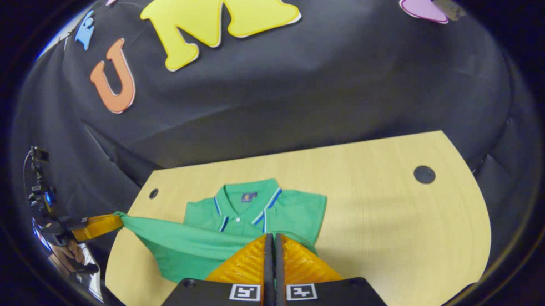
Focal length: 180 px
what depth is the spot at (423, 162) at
The camera is 30.9 cm from the spot at (423, 162).
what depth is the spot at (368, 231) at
The camera is 25.5 cm from the spot at (368, 231).
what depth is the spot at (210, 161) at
The camera is 58.1 cm from the spot at (210, 161).
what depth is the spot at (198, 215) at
The camera is 40.4 cm from the spot at (198, 215).
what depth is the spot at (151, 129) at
The camera is 49.4 cm from the spot at (151, 129).
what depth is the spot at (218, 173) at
The camera is 52.6 cm from the spot at (218, 173).
